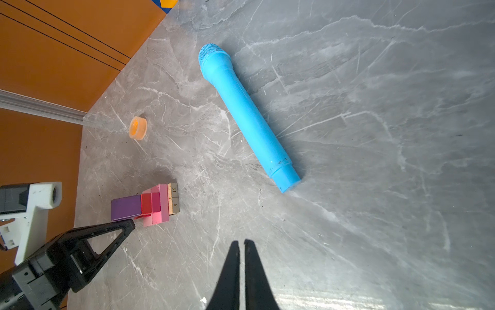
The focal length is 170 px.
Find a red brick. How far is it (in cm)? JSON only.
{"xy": [146, 203], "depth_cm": 27.7}
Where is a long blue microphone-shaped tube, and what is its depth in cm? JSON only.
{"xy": [249, 118], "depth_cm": 21.2}
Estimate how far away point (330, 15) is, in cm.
20.7
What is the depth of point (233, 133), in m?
0.27
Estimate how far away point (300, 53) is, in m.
0.22
